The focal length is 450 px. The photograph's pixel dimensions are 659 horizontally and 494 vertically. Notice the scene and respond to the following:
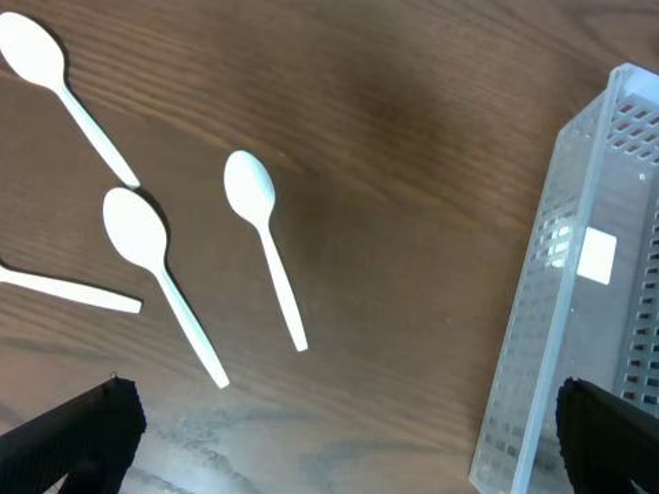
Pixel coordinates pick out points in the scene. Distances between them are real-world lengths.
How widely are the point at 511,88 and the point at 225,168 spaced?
0.271 m

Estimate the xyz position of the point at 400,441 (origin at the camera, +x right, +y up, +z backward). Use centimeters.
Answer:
(5.5, -15.0, -34.1)

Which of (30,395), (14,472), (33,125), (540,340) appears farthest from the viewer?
(33,125)

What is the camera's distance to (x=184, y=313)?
1.116 feet

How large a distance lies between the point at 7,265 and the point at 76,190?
0.240 ft

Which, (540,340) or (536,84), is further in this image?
(536,84)

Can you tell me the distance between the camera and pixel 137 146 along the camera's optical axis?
0.361m

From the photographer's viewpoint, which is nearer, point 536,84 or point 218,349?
point 218,349

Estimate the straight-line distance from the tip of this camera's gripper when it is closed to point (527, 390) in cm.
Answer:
23.8

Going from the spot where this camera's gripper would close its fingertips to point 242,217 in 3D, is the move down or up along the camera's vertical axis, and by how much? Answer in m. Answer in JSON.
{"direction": "up", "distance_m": 0.057}

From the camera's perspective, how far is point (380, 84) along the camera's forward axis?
394 mm

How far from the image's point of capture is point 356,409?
1.122 feet

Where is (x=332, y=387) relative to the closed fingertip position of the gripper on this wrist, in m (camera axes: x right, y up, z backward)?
(0.001, -0.074, -0.248)

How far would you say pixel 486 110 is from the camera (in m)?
0.402

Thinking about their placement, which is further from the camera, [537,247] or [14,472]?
[537,247]

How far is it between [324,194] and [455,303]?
14.1cm

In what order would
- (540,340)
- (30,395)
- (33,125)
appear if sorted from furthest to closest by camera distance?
(33,125)
(30,395)
(540,340)

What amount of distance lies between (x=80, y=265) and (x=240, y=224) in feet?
0.403

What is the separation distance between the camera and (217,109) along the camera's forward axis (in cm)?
37.4

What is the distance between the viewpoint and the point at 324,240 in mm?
363

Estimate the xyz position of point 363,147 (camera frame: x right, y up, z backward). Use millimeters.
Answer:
(29, 85, -382)

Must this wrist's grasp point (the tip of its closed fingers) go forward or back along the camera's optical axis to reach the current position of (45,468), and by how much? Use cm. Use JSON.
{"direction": "back", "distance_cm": 2.4}

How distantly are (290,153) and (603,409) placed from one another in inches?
12.80

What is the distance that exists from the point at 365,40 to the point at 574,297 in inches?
11.47

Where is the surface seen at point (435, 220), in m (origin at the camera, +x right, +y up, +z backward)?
(0.091, 0.023, -0.377)

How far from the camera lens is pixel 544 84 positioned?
414mm

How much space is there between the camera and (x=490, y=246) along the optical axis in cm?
37.8
